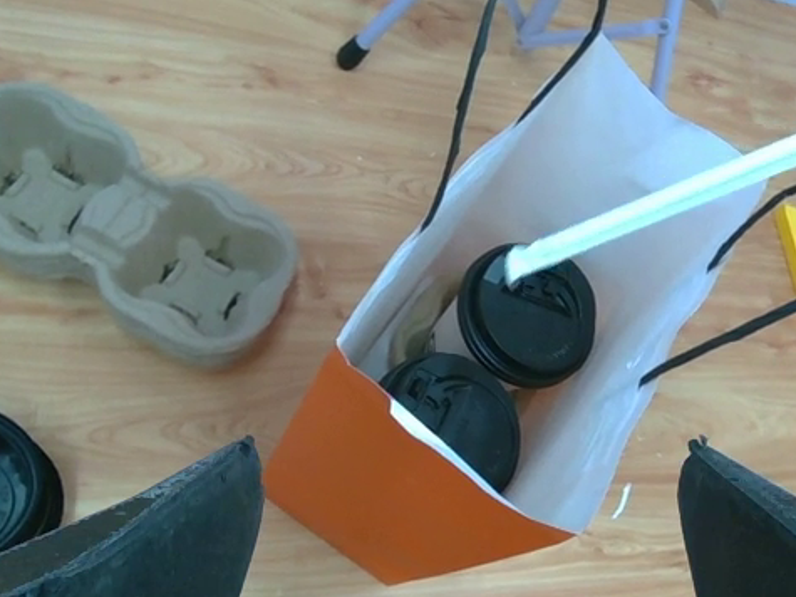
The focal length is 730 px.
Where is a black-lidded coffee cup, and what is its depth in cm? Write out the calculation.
Location: (441, 386)
Endpoints: (413, 359), (518, 455)
Apparent span = √((518 − 413)² + (455 − 359)²) = 142 px
True span ≈ 7.8 cm
Depth = focal length × true span / apparent span = 730 × 7.8 / 142 = 40.1 cm
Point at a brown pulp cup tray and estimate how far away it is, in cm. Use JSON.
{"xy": [32, 181], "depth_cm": 45.6}
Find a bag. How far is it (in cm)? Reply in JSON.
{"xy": [372, 483], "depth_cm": 32.1}
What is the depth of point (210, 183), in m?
0.453
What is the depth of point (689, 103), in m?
0.752
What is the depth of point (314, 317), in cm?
52.7
